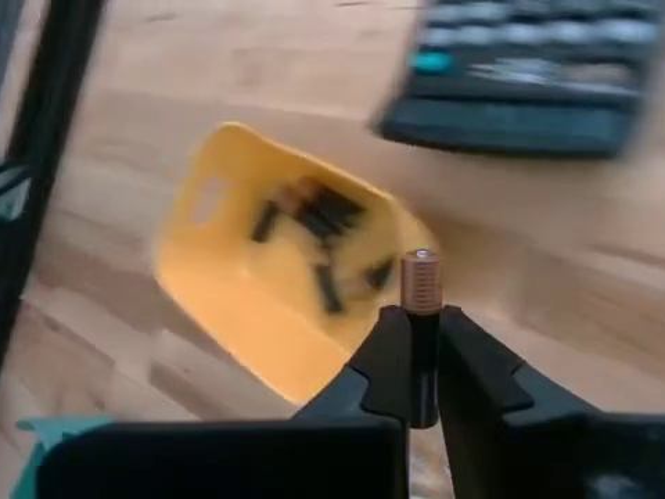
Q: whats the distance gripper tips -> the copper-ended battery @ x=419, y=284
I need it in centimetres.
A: Estimated at 1.5 centimetres.
